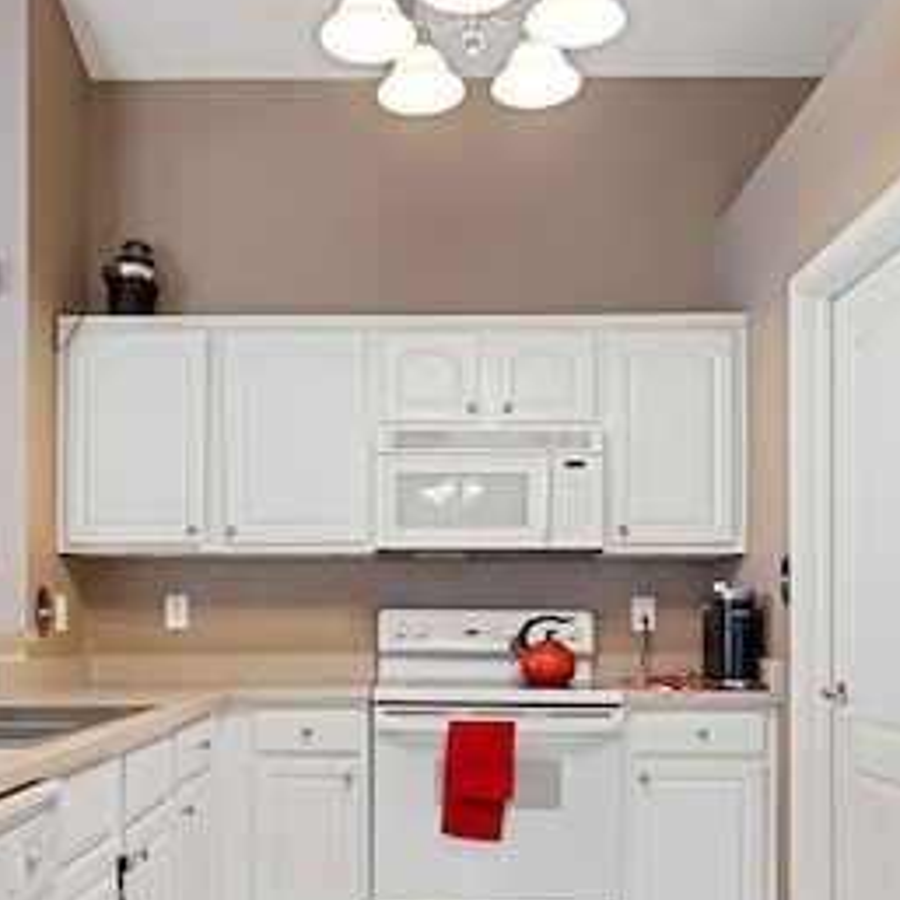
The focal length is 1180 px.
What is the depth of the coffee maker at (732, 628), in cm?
363.1
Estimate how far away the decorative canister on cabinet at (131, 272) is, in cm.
391.7
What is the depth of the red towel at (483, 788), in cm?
337.5
